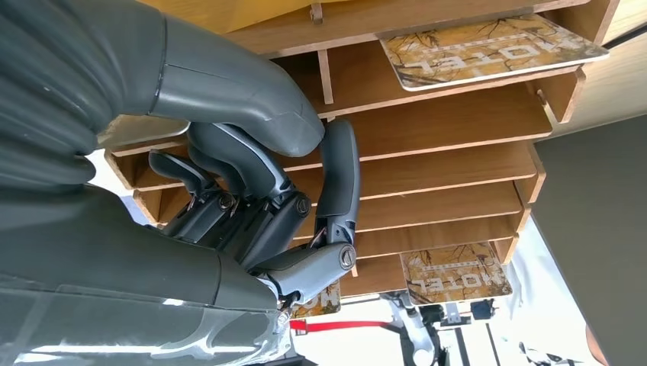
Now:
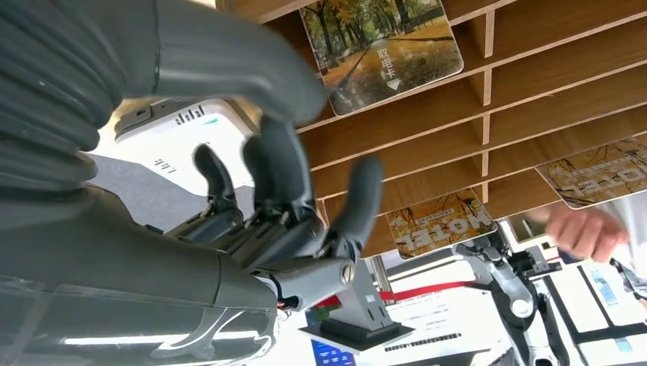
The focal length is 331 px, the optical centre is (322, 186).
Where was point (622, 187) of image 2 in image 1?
[459, 292]
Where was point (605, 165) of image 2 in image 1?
[455, 266]
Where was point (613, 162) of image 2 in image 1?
[462, 264]
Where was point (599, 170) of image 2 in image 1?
[449, 269]
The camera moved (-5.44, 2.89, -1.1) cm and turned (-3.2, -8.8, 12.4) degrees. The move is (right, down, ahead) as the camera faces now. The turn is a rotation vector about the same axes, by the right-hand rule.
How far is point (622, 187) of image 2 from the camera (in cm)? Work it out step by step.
Match in image 1: (459, 292)
Lens distortion: small
Without the rotation = (459, 292) rotated by (3.2, 8.8, -12.4) degrees = (540, 241)
Parallax in x = 540 - 622 = -82 px
Pixels from centre = 540 - 322 = 218 px
Depth = (focal length * move right - pixels from centre * move ahead) / parallax = (331 * (-5.44) - 218 * (-1.1)) / (-82) = (-1800.64 - (-239.8)) / (-82) = -1560.84 / (-82) = 19.0 cm
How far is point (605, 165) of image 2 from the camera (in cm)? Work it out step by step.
Match in image 1: (455, 266)
Lens distortion: small
Without the rotation = (455, 266) rotated by (3.2, 8.8, -12.4) degrees = (530, 214)
Parallax in x = 530 - 605 = -75 px
Pixels from centre = 530 - 322 = 208 px
Depth = (focal length * move right - pixels from centre * move ahead) / parallax = (331 * (-5.44) - 208 * (-1.1)) / (-75) = (-1800.64 - (-228.8)) / (-75) = -1571.84 / (-75) = 21.0 cm
